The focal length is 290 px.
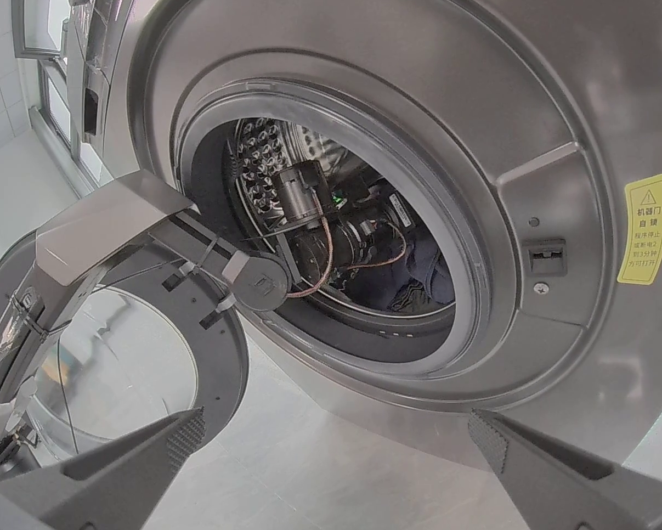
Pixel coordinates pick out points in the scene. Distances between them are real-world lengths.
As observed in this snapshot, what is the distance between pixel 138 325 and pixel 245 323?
0.177 m

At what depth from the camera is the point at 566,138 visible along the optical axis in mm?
83

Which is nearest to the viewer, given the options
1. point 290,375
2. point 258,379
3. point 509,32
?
point 509,32

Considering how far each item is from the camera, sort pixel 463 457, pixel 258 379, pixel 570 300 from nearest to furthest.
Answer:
pixel 570 300, pixel 463 457, pixel 258 379

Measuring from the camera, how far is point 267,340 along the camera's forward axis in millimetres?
481

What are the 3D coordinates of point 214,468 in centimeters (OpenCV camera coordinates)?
(-33.2, 57.8, 66.7)

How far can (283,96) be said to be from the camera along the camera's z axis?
139 mm

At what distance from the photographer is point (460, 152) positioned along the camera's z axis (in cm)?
11.7

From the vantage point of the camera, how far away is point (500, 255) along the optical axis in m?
0.139

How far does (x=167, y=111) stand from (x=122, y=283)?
0.242m

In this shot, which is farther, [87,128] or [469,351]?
[87,128]

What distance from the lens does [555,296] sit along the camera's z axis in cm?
13.0

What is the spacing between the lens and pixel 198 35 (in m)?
0.135

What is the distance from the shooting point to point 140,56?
16.4 centimetres

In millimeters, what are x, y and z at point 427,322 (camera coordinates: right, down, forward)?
(109, 65, 311)

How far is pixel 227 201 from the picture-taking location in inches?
13.13

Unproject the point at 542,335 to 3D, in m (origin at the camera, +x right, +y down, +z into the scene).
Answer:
(0.134, 0.044, 0.153)

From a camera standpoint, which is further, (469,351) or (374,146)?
(469,351)

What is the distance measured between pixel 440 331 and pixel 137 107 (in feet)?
1.228

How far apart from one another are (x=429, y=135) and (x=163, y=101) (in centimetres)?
21.6

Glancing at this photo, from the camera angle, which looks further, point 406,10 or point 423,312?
point 423,312

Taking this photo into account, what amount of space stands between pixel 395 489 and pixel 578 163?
579mm

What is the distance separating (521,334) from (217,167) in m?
0.312
